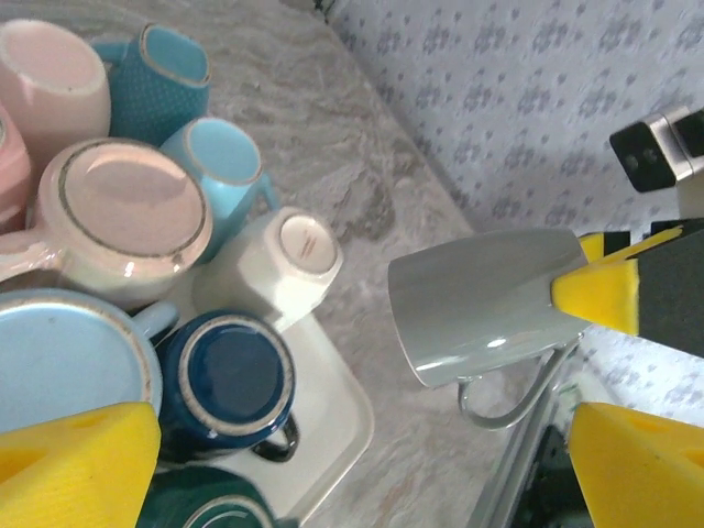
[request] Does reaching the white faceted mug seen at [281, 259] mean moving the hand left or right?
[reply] For the white faceted mug seen at [281, 259], it's left.
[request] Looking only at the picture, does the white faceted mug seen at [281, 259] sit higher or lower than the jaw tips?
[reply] In the picture, the white faceted mug seen at [281, 259] appears higher than the jaw tips.
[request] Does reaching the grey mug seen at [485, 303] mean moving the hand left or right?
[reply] For the grey mug seen at [485, 303], it's right.
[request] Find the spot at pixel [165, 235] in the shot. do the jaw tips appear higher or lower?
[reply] The jaw tips are lower in the shot.
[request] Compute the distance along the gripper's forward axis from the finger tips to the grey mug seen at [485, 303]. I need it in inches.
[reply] Roughly 4.9 inches ahead of the tips.
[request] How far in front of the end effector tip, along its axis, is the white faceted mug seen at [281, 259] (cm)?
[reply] About 18.1 centimeters.
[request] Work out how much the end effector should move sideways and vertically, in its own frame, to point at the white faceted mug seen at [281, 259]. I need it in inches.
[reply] Aligning the claw with the white faceted mug seen at [281, 259] in the tool frame takes 2.0 inches to the left and 1.7 inches down.
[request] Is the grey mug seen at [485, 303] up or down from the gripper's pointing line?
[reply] In gripper coordinates, pointing straight at the grey mug seen at [485, 303] requires the gripper to move down.
